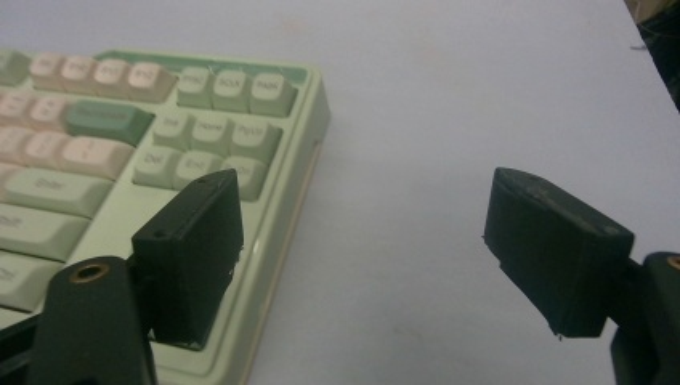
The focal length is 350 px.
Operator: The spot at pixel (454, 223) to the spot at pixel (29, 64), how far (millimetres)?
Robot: 232 millimeters
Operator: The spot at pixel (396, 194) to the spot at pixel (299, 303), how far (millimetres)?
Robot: 68 millimeters
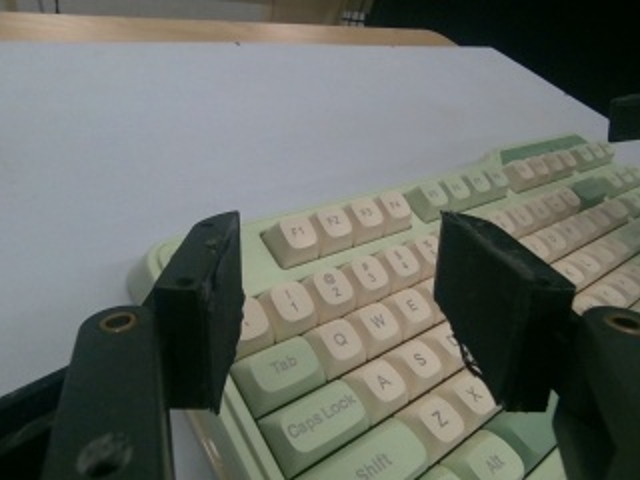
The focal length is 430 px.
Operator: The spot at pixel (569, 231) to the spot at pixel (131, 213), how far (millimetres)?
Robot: 229 millimeters
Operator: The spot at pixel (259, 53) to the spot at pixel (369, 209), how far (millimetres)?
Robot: 249 millimeters
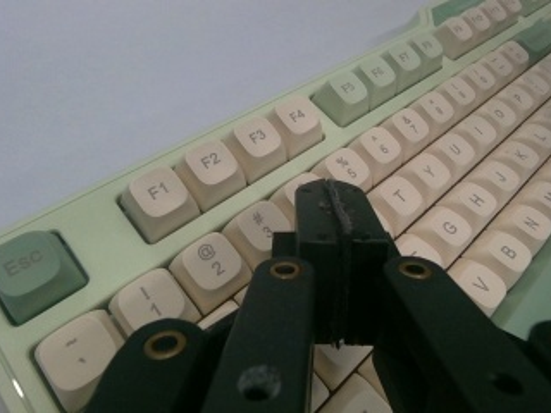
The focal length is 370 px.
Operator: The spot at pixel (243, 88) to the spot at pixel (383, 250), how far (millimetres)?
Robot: 144 millimeters
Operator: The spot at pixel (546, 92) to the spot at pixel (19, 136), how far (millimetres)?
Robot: 239 millimeters
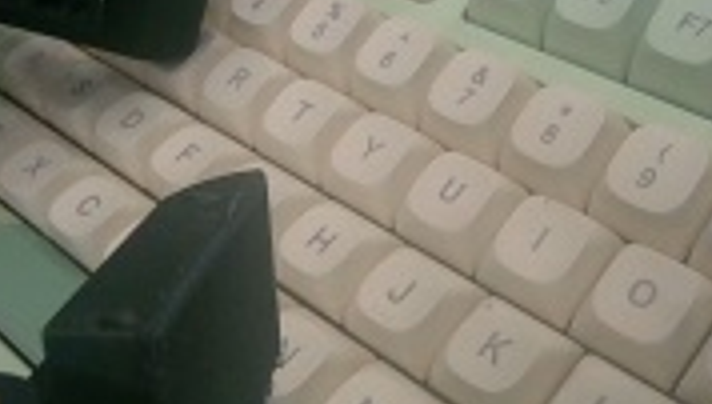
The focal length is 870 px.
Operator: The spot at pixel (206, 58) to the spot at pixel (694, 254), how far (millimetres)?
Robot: 106 millimeters
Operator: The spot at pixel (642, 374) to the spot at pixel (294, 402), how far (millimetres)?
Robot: 51 millimeters
